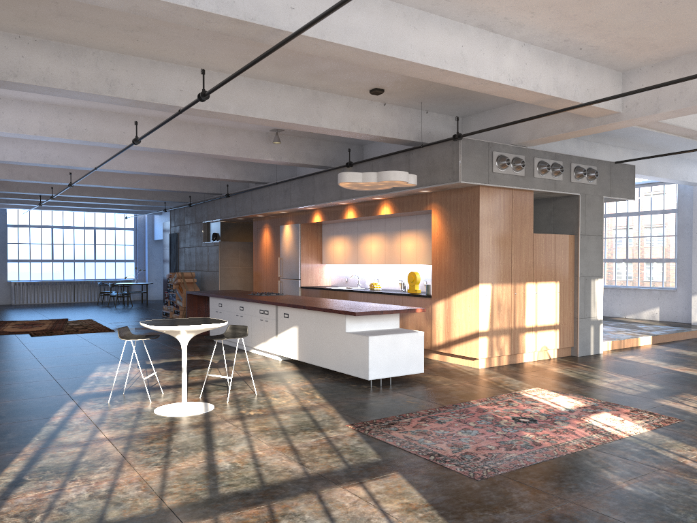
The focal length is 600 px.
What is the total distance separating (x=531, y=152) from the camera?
30.6ft

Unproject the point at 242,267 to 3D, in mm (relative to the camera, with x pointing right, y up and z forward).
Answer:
(-3601, 202, 16502)

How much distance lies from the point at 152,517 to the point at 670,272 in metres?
15.4

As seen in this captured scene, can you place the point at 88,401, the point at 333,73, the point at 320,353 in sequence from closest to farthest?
the point at 88,401
the point at 333,73
the point at 320,353

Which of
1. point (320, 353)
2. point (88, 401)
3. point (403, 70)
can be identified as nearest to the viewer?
point (403, 70)

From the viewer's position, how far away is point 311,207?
12.4 metres

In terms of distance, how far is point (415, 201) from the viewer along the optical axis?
1009cm

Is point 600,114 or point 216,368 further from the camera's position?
point 216,368

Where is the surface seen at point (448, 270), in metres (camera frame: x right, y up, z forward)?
(1.16, 0.06, 9.43)

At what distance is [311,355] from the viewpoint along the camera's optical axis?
8742mm

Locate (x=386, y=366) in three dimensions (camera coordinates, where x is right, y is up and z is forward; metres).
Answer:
(0.16, -1.17, 7.71)

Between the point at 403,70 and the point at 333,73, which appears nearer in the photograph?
the point at 403,70

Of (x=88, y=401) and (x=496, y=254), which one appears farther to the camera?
(x=496, y=254)

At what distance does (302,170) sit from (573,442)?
34.7ft

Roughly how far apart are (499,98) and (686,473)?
590cm

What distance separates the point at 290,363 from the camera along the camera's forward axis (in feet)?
30.8

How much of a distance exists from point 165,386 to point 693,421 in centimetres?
609

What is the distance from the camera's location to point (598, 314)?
1041 cm

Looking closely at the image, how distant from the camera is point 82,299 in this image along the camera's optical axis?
77.9 ft

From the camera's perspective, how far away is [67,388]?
7575mm

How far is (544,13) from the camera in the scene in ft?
18.9

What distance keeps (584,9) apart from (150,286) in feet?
74.3

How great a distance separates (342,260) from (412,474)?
28.7ft
